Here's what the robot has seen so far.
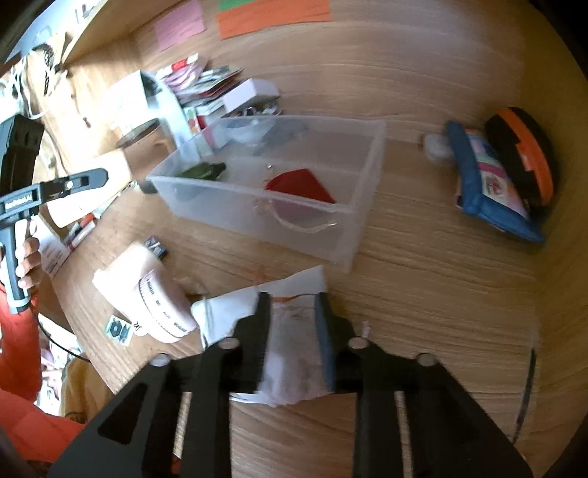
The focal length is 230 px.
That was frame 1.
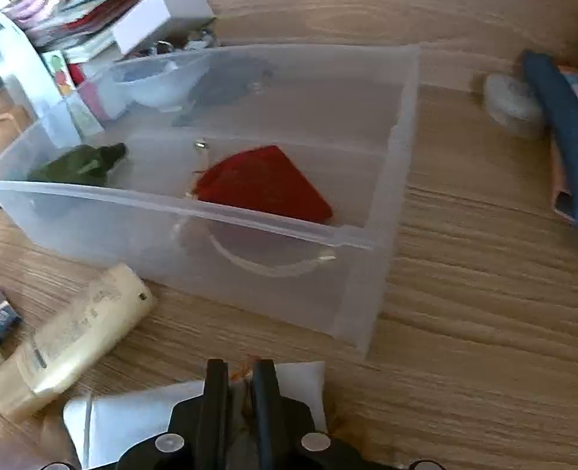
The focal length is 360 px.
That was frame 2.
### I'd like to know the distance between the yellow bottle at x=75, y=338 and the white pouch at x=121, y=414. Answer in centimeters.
Around 6.0 centimetres

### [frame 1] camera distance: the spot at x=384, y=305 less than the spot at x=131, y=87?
Yes

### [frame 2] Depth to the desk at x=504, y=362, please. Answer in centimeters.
Around 14.4 centimetres

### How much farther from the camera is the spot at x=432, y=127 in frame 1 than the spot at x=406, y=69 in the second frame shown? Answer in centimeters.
8.4 centimetres

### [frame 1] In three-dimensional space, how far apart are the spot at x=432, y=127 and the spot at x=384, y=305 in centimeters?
Around 31.0 centimetres

